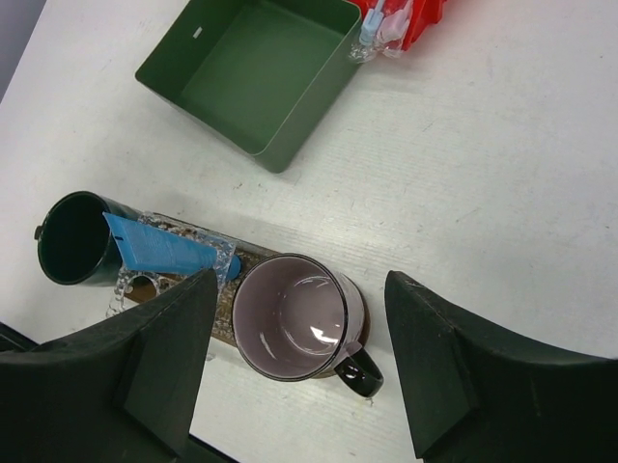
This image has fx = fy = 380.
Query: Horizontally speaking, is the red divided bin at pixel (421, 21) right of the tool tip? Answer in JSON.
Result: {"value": true}
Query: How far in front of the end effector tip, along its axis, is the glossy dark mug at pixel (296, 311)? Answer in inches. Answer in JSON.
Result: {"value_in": 3.4}
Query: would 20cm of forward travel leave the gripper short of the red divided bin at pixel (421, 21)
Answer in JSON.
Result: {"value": true}
